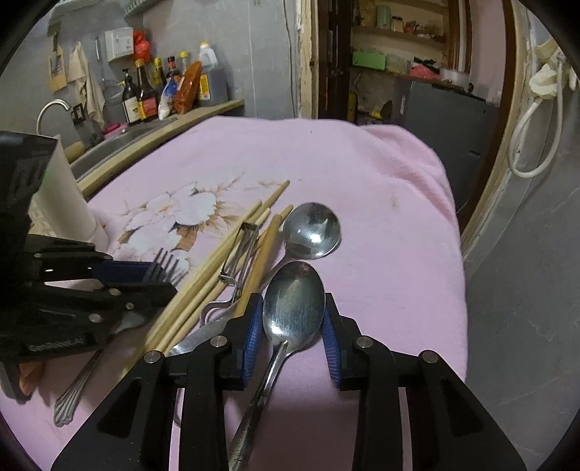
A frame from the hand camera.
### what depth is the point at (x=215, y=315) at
around 13.1 centimetres

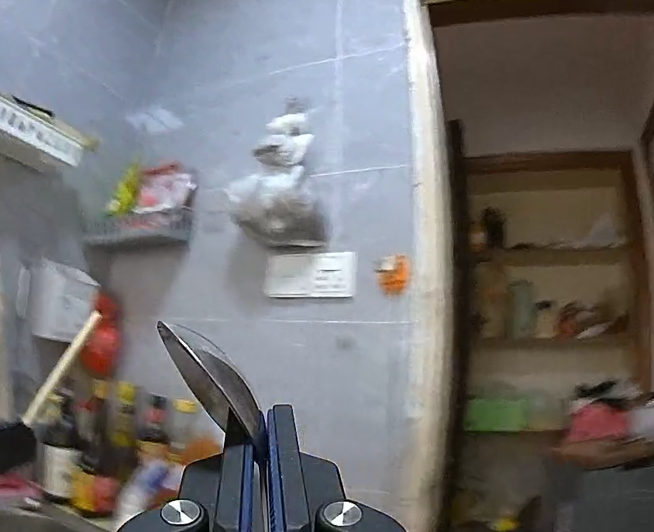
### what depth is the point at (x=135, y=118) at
around 120.8 centimetres

